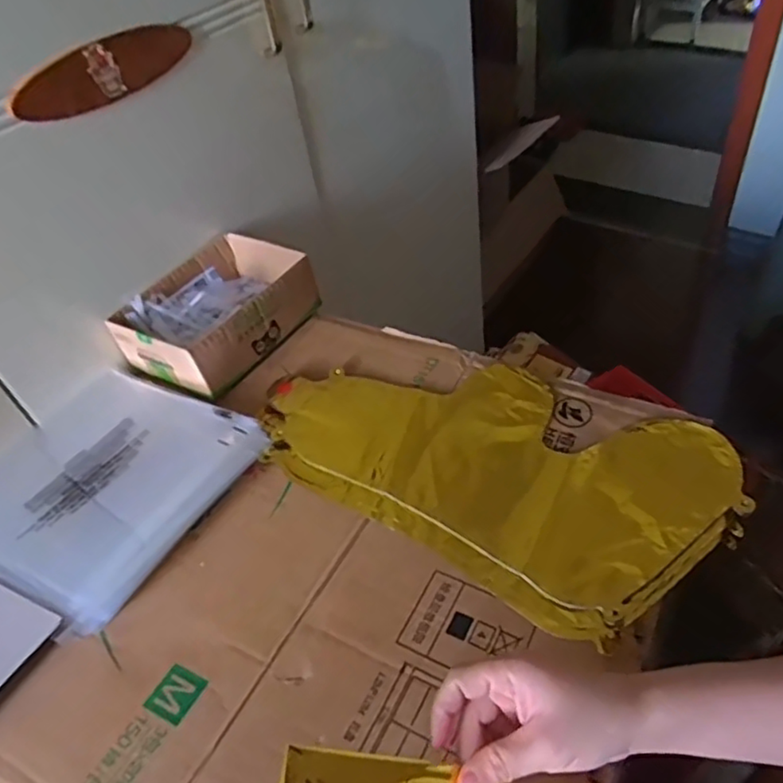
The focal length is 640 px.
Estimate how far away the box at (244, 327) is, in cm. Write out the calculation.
Edges: (146, 375), (302, 252)
Real size ≈ 21.4 cm
Apparent size = sqrt((302 - 146)^2 + (375 - 252)^2) = 199 px
Distance from the camera = focal length * real size / apparent size = 640 * 21.4 / 199 = 68.8 cm
